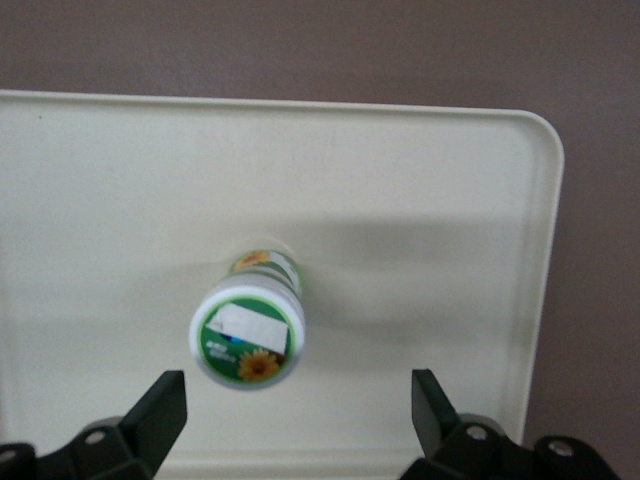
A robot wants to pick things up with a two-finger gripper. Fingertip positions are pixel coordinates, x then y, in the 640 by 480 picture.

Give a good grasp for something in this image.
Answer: [[186, 293], [322, 335]]

